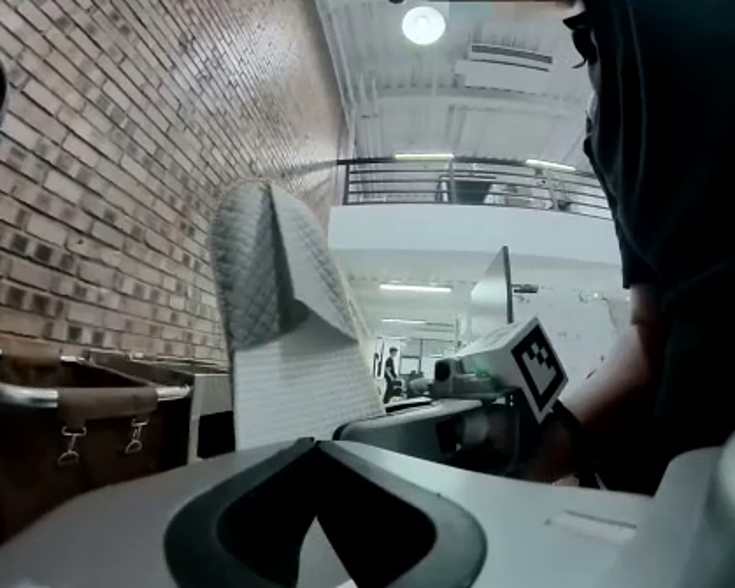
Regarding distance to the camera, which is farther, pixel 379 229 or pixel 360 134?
pixel 360 134

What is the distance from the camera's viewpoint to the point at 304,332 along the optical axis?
171 mm

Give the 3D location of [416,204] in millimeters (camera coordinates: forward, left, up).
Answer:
(3324, -633, 1124)

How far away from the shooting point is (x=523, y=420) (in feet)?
0.575

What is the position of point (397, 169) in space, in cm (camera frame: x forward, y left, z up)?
(374.5, -46.9, 180.4)

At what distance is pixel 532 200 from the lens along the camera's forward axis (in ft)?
11.505

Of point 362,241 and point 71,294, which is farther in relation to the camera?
point 362,241

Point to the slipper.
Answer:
[278, 306]

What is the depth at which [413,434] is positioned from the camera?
0.158m

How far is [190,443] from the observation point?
35.7cm

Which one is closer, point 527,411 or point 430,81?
point 527,411

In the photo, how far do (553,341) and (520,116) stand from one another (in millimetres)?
4497

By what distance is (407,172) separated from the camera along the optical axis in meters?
3.717

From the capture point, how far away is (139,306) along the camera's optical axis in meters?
0.670

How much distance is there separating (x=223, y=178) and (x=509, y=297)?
5.202 ft

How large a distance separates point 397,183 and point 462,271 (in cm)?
151.2

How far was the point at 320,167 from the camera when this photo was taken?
284.8cm

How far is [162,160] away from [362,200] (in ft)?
10.188
